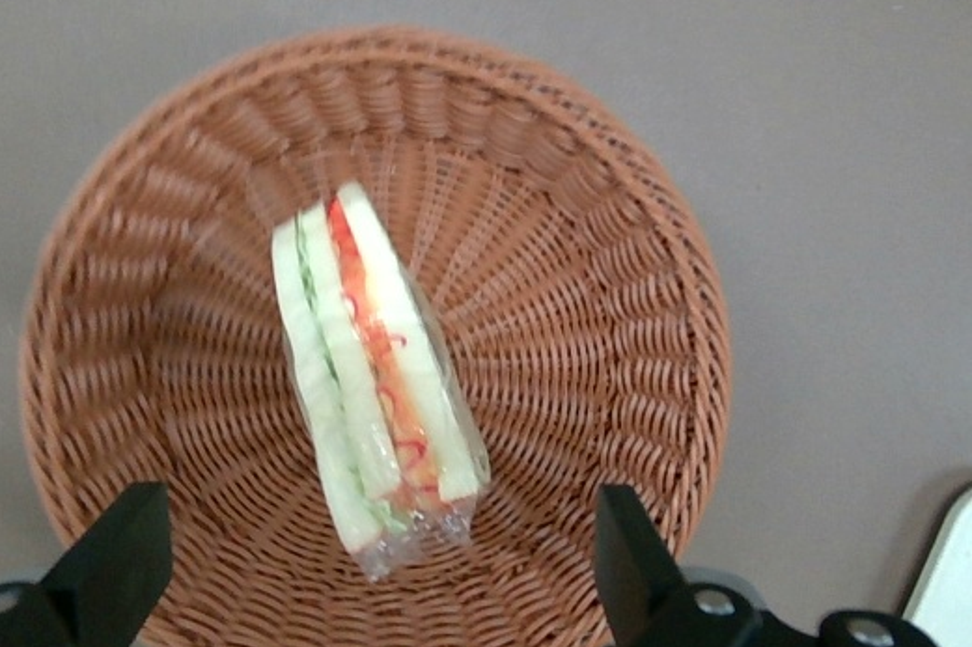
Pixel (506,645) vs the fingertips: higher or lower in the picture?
lower

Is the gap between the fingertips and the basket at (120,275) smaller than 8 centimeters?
no

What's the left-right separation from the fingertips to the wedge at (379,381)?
left by 0.8 centimeters

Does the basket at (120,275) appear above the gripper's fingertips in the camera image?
yes

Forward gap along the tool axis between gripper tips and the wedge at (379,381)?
8.4 centimeters

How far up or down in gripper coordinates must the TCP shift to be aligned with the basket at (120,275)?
up by 2.3 centimeters

